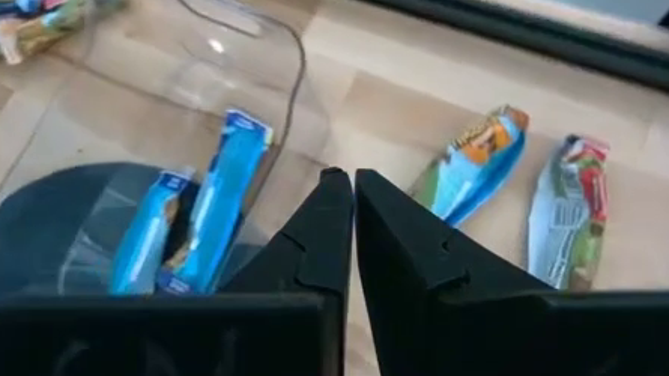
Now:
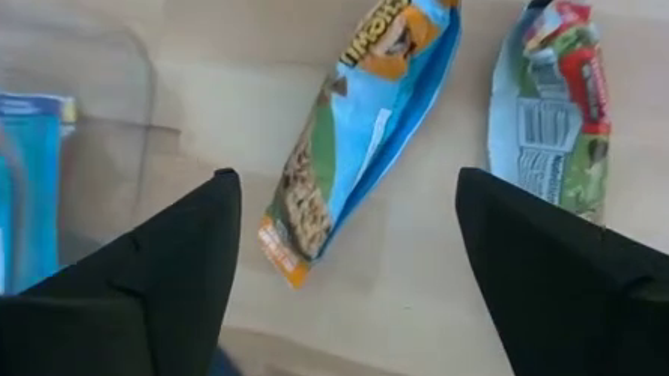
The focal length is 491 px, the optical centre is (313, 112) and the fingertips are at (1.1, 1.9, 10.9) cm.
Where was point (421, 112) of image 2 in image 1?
[491, 190]
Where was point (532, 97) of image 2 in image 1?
[561, 197]
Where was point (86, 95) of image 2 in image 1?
[282, 131]
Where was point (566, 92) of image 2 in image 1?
[581, 193]
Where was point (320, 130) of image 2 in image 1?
[429, 181]
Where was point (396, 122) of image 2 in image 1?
[473, 192]
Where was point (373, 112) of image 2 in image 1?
[461, 181]
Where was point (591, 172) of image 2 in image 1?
[590, 242]
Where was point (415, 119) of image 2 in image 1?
[486, 194]
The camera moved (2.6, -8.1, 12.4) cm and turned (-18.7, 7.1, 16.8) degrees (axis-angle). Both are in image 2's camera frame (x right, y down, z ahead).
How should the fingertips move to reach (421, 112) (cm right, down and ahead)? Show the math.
Same point in image 1: (491, 190)
Lens distortion: small
With the camera's turn undone = (491, 190) rotated by (18.7, -7.1, -16.8) degrees = (419, -15)
Parallax in y = -15 - 112 = -127 px
Pixels from centre = -15 - 112 = -127 px
Depth = (focal length · move down - pixels from centre · move ahead) / parallax = (491 · (-8.1) - (-127) · 12.4) / (-127) = (-3977.1 - (-1574.8)) / (-127) = -2402.3 / (-127) = 18.9 cm
Right of the camera = (x - centre x) · depth / focal length = (421 - 313) · 18.9 / 491 = 4.2 cm
Down from the camera = (y - centre y) · depth / focal length = (112 - 112) · 18.9 / 491 = 0.0 cm
Offset = (right, down, depth) - fingertips = (4.2, 0.0, 18.9) - (1.1, 1.9, 10.9) = (3.1, -1.9, 8.0) cm
Between the fingers? no
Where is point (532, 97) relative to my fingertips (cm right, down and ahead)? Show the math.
Same point in image 1: (561, 197)
Lens distortion: small
With the camera's turn undone = (561, 197) rotated by (18.7, -7.1, -16.8) degrees = (483, -27)
Parallax in y = -27 - 97 = -124 px
Pixels from centre = -27 - 112 = -139 px
Depth = (focal length · move down - pixels from centre · move ahead) / parallax = (491 · (-8.1) - (-139) · 12.4) / (-124) = (-3977.1 - (-1723.6)) / (-124) = -2253.5 / (-124) = 18.2 cm
Right of the camera = (x - centre x) · depth / focal length = (532 - 313) · 18.2 / 491 = 8.1 cm
Down from the camera = (y - centre y) · depth / focal length = (97 - 112) · 18.2 / 491 = -0.6 cm
Offset = (right, down, depth) - fingertips = (8.1, -0.6, 18.2) - (1.1, 1.9, 10.9) = (7.0, -2.5, 7.3) cm
Between the fingers? no
